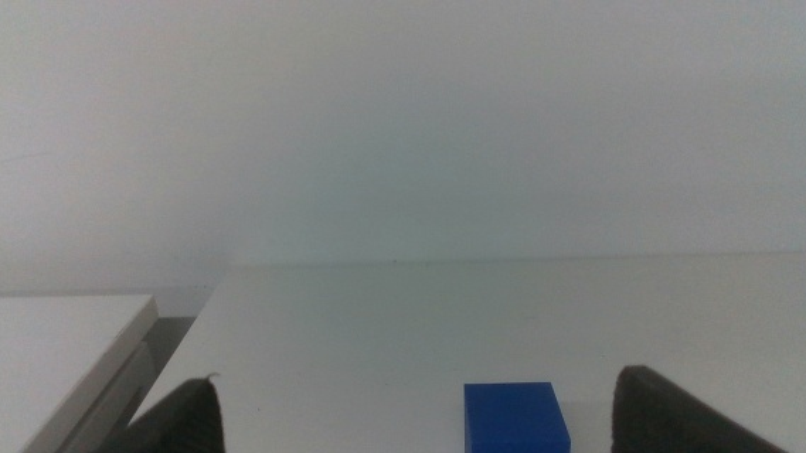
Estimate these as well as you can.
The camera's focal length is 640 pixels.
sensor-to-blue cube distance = 31.6cm
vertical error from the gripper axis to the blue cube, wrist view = 12.7cm down
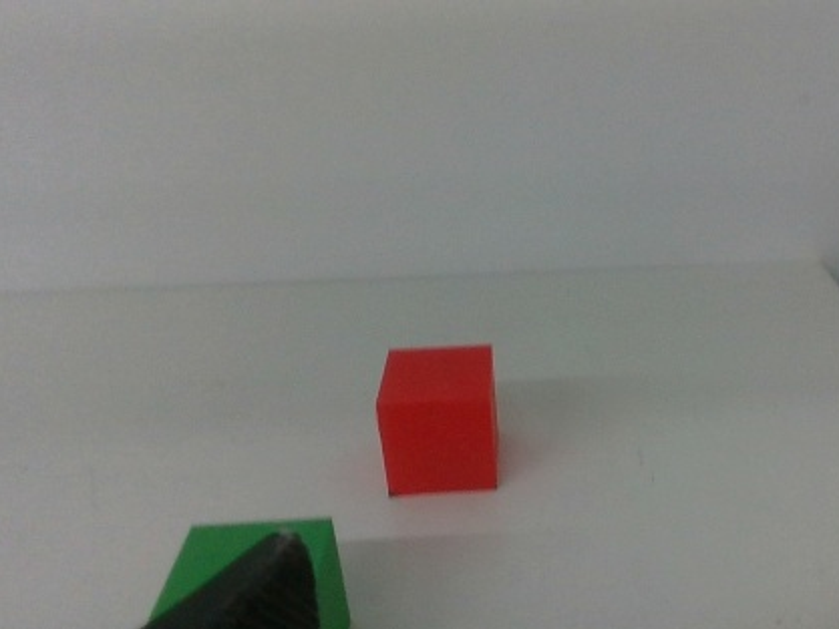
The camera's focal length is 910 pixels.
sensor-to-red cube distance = 39.2cm
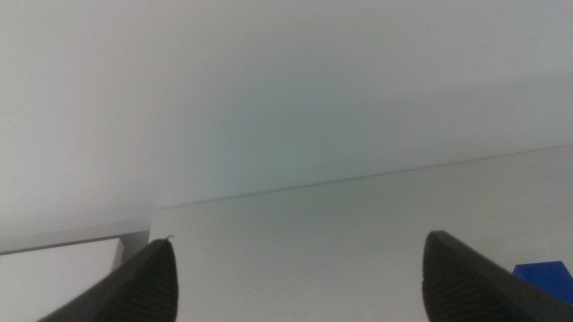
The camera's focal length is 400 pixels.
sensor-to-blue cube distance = 43.3cm
